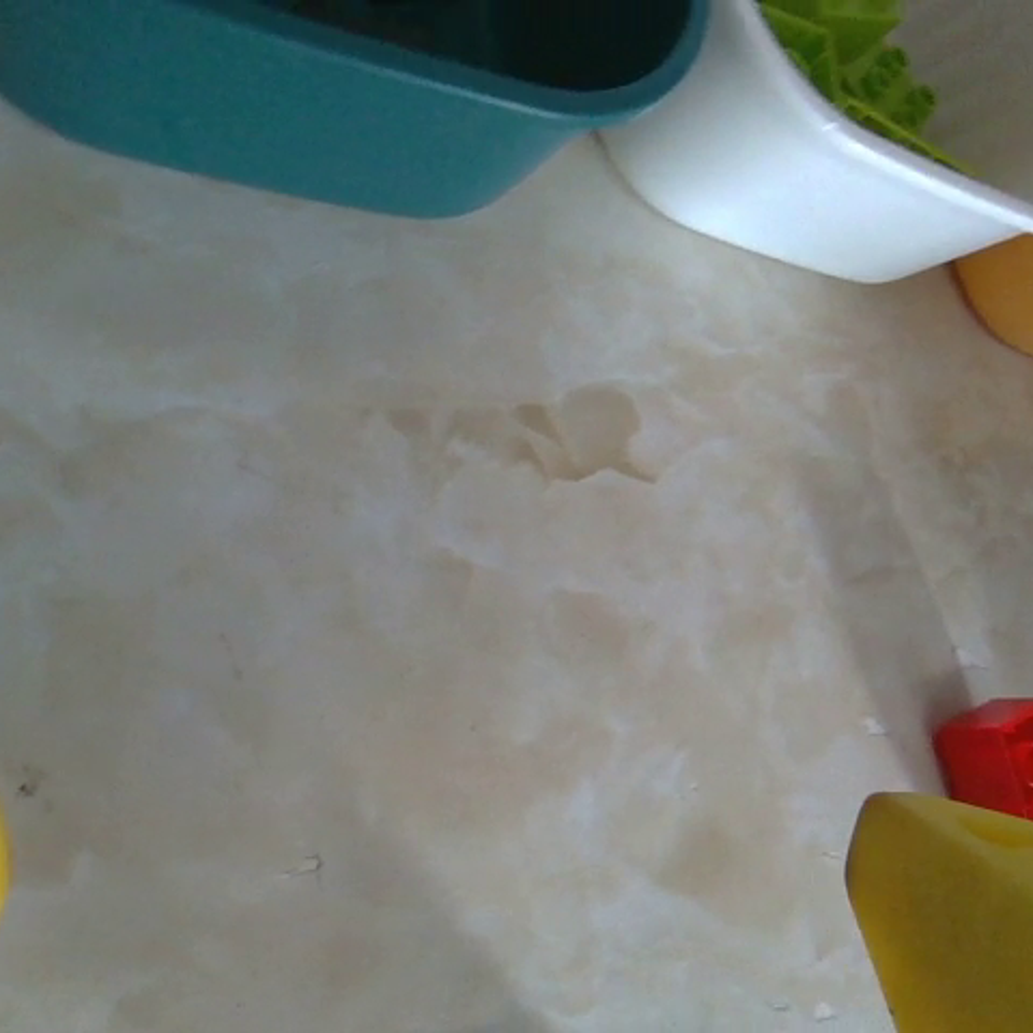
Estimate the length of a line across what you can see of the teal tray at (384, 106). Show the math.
Physical size ≈ 12.4 cm
Opposite edges: (20, 108), (644, 108)
Size in pixels = 644 − 20 = 624 px
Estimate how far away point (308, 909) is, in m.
0.174
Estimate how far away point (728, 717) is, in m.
0.230
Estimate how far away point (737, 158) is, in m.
0.215
